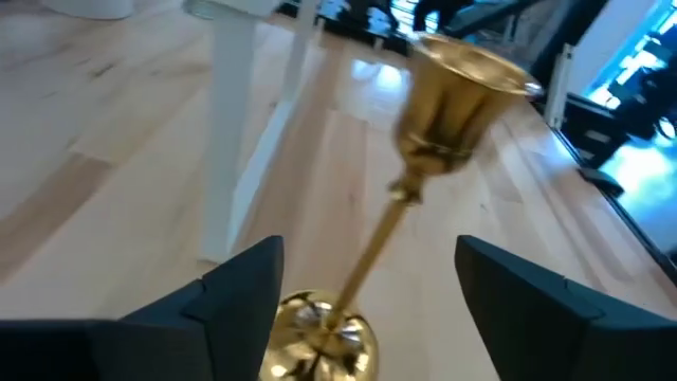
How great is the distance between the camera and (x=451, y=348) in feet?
0.688

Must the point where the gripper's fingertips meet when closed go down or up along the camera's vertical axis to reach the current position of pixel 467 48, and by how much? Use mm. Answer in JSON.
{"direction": "up", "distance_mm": 57}

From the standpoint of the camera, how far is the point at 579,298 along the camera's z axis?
6.5 centimetres

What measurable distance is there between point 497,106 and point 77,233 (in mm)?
221

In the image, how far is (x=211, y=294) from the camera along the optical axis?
0.221 ft

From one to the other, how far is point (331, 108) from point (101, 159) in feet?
0.767

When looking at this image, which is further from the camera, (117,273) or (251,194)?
(251,194)

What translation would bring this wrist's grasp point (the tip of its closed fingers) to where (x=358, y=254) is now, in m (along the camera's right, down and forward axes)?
(0.002, 0.024, 0.134)

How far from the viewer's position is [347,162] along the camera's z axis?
32.3 centimetres

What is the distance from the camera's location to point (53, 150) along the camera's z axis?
0.229 m

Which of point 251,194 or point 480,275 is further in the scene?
point 251,194

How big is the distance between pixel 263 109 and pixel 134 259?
0.202 metres

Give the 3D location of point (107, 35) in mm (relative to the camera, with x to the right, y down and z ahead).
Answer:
(-250, -170, 363)

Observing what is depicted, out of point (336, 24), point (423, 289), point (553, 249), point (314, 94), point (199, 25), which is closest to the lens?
point (423, 289)

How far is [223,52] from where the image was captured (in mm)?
123

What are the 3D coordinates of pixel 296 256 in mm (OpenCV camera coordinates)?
(-29, 41, 226)

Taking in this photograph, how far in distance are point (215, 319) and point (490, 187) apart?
360mm

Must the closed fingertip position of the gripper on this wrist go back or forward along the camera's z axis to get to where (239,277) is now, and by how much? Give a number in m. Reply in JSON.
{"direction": "back", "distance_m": 0.034}

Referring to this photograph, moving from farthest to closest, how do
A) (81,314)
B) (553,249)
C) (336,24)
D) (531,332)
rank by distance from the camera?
(336,24), (553,249), (81,314), (531,332)

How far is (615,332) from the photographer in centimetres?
5.3

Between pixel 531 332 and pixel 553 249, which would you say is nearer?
pixel 531 332

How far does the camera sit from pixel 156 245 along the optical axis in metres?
0.201

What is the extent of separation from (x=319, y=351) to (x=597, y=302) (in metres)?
0.144

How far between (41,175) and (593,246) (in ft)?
1.539

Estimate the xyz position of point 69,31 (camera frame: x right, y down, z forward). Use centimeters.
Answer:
(-27.8, -16.7, 34.7)

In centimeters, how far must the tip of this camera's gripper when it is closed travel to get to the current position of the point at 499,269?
3.9

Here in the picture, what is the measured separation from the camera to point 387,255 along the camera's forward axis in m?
0.252
